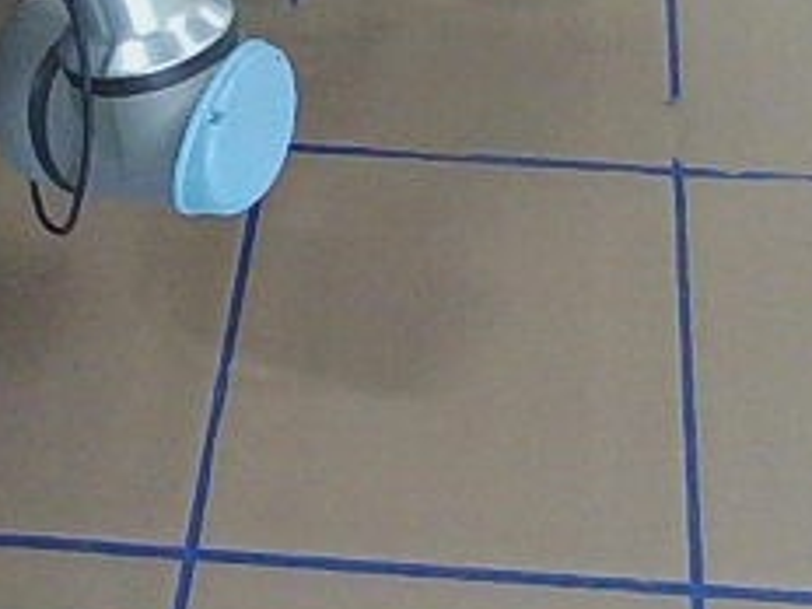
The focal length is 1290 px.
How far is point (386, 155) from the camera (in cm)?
124.4
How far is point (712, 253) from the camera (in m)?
1.18
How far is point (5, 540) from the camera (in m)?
1.03
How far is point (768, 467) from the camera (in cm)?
106.0
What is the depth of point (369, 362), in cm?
111.7
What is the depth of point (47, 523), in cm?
103.2
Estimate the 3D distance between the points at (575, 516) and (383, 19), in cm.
56.4
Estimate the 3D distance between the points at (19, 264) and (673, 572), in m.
0.63
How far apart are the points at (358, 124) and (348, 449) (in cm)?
34.2
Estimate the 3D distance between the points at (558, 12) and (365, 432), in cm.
50.9
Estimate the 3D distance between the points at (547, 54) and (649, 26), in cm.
11.6
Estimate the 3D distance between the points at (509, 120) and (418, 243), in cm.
16.7
